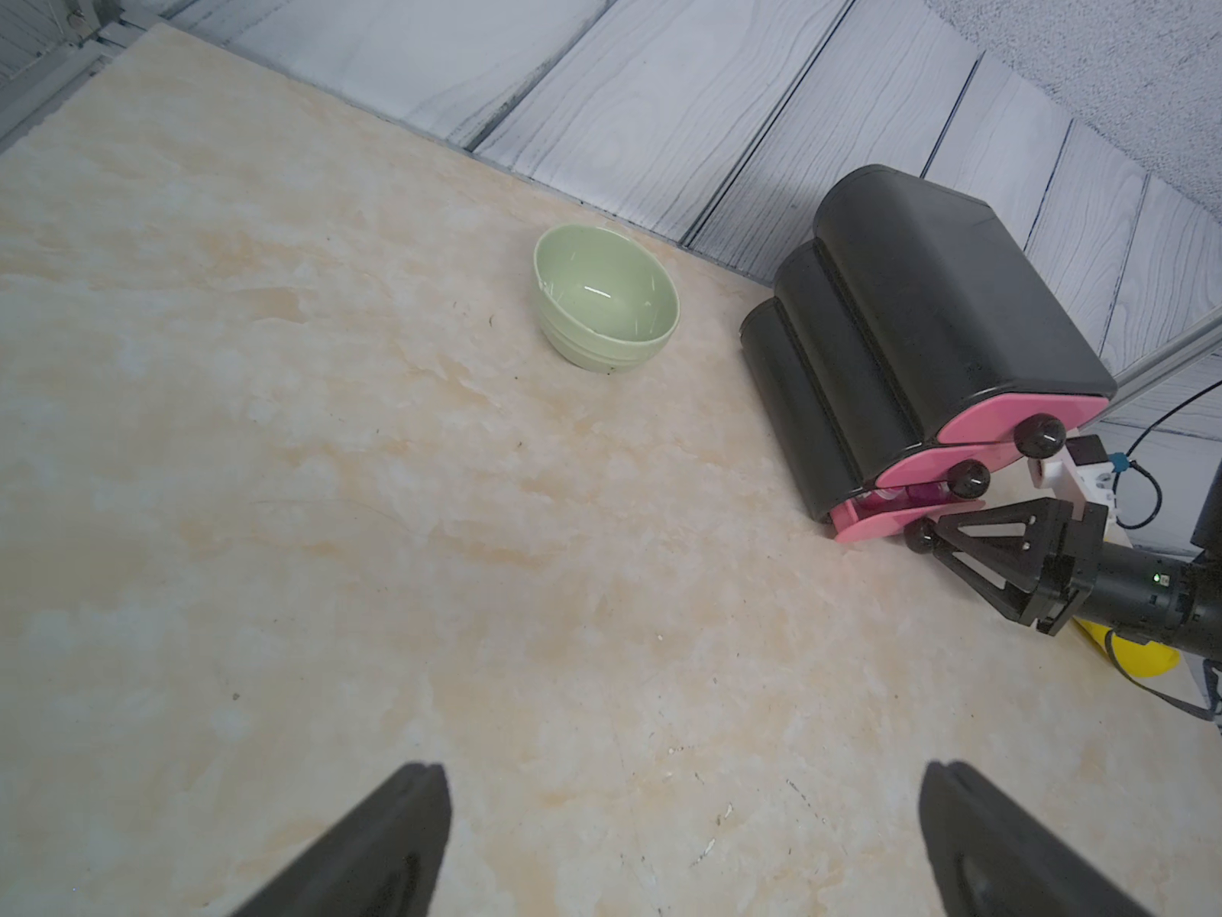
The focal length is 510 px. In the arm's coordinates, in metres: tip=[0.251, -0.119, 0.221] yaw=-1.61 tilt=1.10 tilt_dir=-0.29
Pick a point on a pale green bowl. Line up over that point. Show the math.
Pale green bowl: pixel (609, 297)
Spot straight below the gripper: (485, 810)
Offset right in the image ≈ 0.031 m
Offset up in the image ≈ 0.331 m
Image right, in the arm's axes = (cos(yaw), sin(yaw)) = (cos(-1.61), sin(-1.61)) = (-0.039, -0.999)
Image up, in the arm's axes = (-sin(yaw), cos(yaw)) = (0.999, -0.039)
Move = offset right × image right + offset up × image up = 0.031 × (-0.039, -0.999) + 0.331 × (0.999, -0.039) = (0.329, -0.044) m
Goal = tip + move = (0.251, -0.119) + (0.329, -0.044) = (0.580, -0.163) m
Length of the move = √(0.329² + (-0.044)²) = 0.332 m
Lined up already (within 0.02 m)? 0.332 ≥ 0.02, so no
